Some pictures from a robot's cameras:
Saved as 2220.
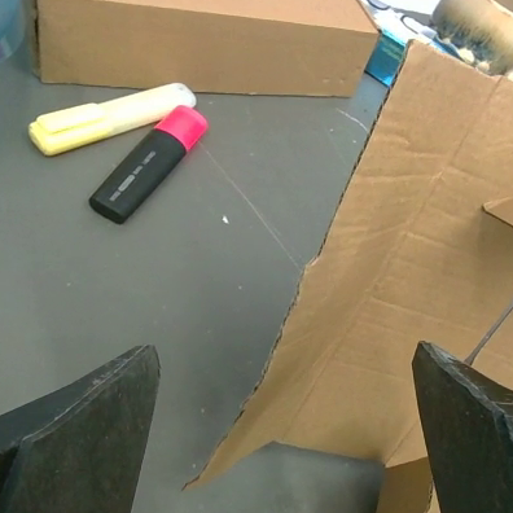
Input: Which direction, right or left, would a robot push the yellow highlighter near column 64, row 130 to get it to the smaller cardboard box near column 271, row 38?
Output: right
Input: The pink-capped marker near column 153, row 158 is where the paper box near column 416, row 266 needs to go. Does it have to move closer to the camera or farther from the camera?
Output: farther
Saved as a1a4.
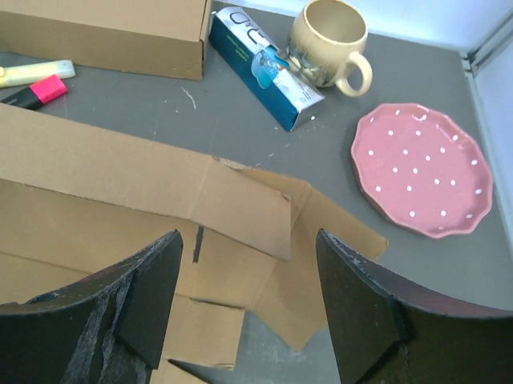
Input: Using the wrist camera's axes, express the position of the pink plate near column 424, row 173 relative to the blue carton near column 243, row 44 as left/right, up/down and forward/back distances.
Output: right 24.2 cm, then down 17.1 cm, then forward 0.2 cm
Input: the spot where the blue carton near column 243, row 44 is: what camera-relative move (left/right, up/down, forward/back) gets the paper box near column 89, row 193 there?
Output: right 6.9 cm, then up 19.9 cm, then forward 25.0 cm
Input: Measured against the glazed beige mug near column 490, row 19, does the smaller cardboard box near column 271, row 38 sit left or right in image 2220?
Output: left
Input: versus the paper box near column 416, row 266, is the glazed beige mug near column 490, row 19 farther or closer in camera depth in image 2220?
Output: farther
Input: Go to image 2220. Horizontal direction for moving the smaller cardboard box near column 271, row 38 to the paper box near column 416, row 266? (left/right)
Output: right
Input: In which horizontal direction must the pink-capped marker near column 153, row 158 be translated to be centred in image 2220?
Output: right
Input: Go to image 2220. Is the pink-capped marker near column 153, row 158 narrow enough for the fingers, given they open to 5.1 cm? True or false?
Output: true
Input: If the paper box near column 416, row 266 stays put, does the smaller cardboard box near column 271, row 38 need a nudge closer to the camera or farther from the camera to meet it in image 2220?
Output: closer
